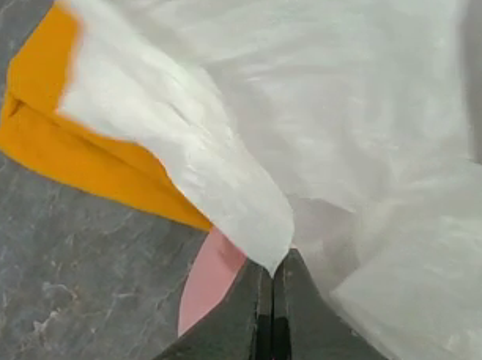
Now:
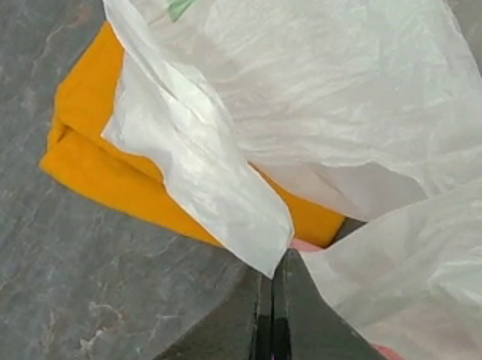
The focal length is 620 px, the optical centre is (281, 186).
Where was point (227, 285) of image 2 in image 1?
[186, 262]
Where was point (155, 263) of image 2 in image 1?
[110, 240]
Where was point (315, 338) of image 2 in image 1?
on the gripper
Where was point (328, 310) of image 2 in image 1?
on the gripper
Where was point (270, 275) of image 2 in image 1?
on the gripper
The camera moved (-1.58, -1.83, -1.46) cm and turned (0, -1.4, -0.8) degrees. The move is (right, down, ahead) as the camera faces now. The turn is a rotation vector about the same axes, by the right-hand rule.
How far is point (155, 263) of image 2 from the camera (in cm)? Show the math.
Match in image 1: (110, 240)
Lens distortion: small
Corrected for the turn = (110, 240) rotated by (0, 1.4, 0.8) degrees = (125, 237)
Shift in x = 125 - 155 = -30 px
Pixels from centre = 125 - 281 = -156 px
Depth = (focal length × move right - pixels from centre × move ahead) / shift = (620 × (-1.58) - (-156) × (-1.46)) / (-30) = (-979.6 - 227.76) / (-30) = -1207.36 / (-30) = 40.2 cm
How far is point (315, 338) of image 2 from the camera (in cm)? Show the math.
Match in image 1: it moves with the camera, so can't triangulate
Depth ≈ 9.3 cm
